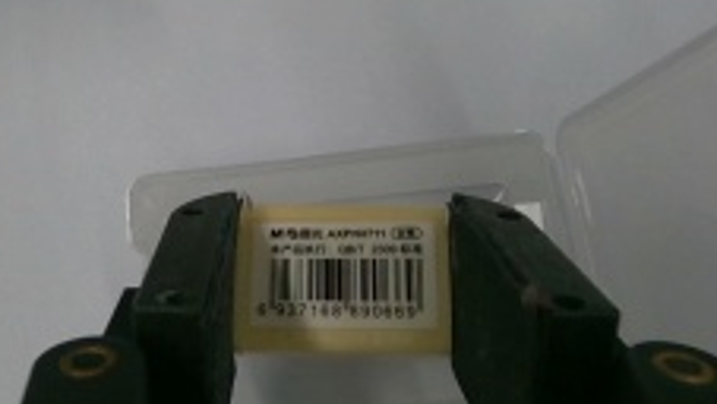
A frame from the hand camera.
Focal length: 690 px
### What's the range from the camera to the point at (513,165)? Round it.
14 centimeters

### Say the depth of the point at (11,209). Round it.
13 centimeters

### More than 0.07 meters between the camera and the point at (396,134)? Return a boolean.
True

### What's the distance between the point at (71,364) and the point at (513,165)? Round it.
10 centimeters

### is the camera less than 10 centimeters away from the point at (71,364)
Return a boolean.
True

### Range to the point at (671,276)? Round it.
10 centimeters

